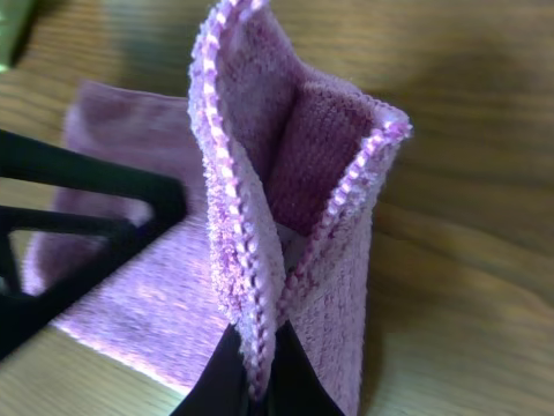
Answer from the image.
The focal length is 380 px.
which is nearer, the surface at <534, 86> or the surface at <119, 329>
The nearer one is the surface at <534, 86>.
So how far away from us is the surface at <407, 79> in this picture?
17.3 centimeters or so.
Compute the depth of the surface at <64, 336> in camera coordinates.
Approximately 22.0 centimeters.
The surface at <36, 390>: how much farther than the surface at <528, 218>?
The surface at <36, 390> is 7.1 centimeters farther back.
